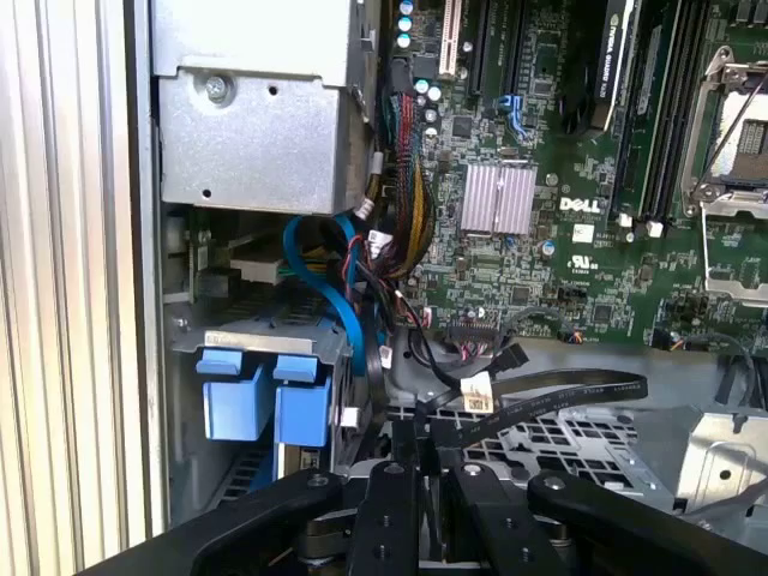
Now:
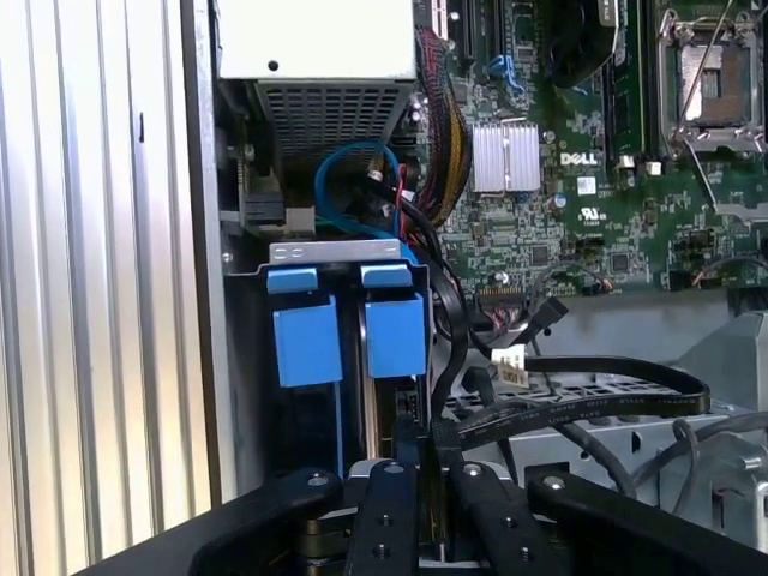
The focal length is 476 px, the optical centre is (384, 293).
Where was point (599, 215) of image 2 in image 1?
[590, 264]
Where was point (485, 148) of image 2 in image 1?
[478, 188]
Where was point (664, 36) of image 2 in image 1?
[708, 79]
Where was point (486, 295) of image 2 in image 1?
[459, 327]
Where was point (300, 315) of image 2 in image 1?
[225, 388]
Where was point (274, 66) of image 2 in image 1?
[207, 194]
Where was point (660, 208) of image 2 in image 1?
[660, 264]
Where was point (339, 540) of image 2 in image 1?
on the gripper
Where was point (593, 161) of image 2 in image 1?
[595, 209]
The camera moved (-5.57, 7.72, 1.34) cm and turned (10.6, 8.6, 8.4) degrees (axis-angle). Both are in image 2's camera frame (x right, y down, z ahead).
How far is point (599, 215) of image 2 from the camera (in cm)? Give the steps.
Match in image 1: (590, 264)
Lens distortion: small
Corrected for the turn = (590, 264) rotated by (-10.6, -8.6, -8.4) degrees = (510, 328)
Disparity in y = 328 − 215 = 113 px
Pixels from centre = 328 − 293 = 35 px
Depth = (focal length × move down − pixels from centre × move ahead) / disparity = (476 × 7.72 − 35 × 1.34) / 113 = (3674.72 − 46.9) / 113 = 3627.82 / 113 = 32.1 cm
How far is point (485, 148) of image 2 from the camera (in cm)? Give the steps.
Match in image 1: (478, 188)
Lens distortion: small
Corrected for the turn = (478, 188) rotated by (-10.6, -8.6, -8.4) degrees = (395, 272)
Disparity in y = 272 − 148 = 124 px
Pixels from centre = 272 − 293 = -21 px
Depth = (focal length × move down − pixels from centre × move ahead) / disparity = (476 × 7.72 − (-21) × 1.34) / 124 = (3674.72 − (-28.14)) / 124 = 3702.86 / 124 = 29.9 cm
